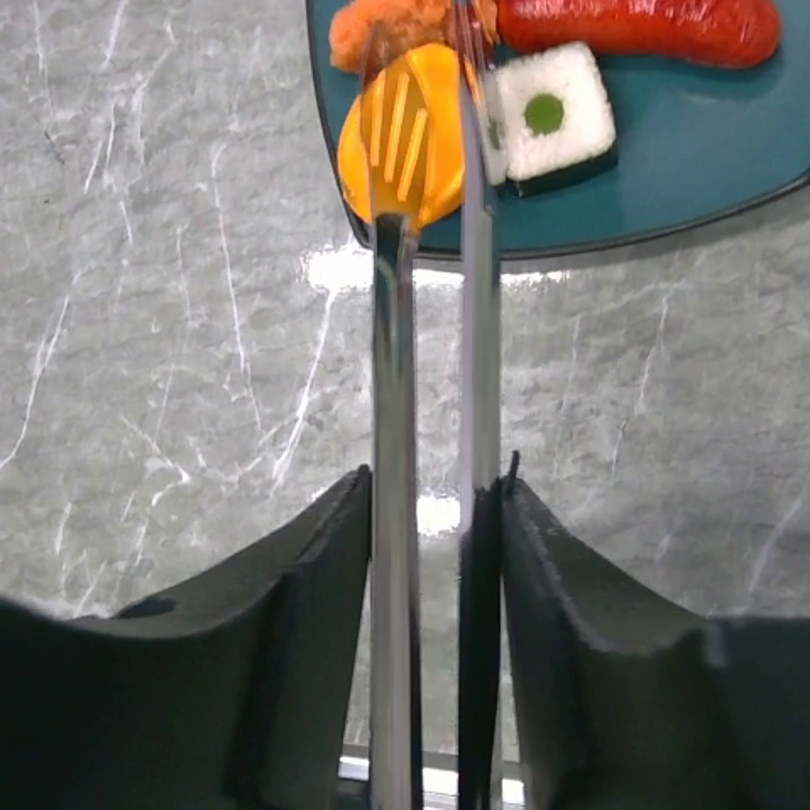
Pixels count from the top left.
- lateral correction for the teal plate at (714, 144): right
- lateral correction for the food at (707, 32): right
- lens-to-food at (707, 32) distance (mm): 215
- forward end effector travel left to the teal plate at (714, 144) (mm): 139
